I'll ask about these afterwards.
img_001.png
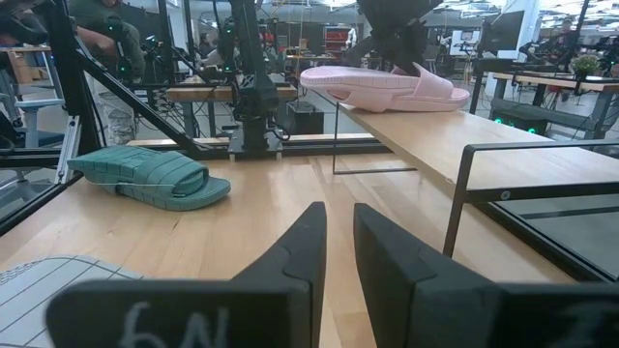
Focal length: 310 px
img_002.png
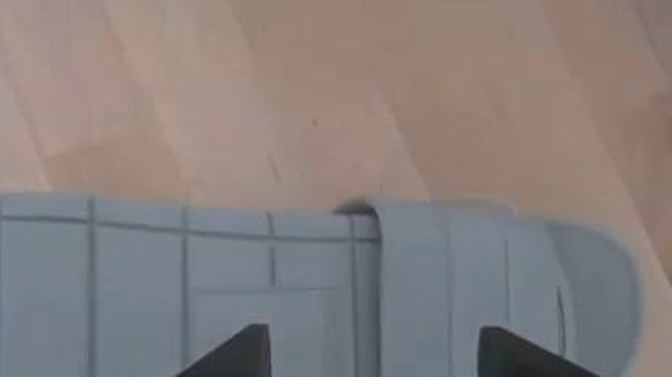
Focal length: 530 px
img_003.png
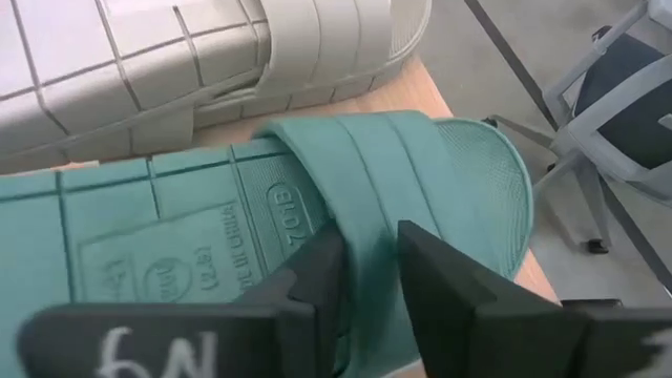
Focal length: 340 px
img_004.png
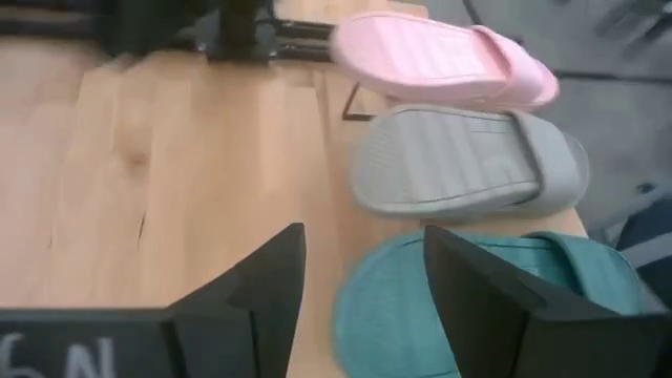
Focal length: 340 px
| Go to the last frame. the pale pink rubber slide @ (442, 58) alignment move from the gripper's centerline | right 9.7 cm, up 5.9 cm |
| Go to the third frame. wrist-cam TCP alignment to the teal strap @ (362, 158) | left 0.1 cm, up 2.5 cm |
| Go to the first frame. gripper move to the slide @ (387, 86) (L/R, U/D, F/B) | right 11.1 cm, up 1.2 cm, forward 41.2 cm |
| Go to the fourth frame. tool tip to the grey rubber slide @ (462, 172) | 20.2 cm |
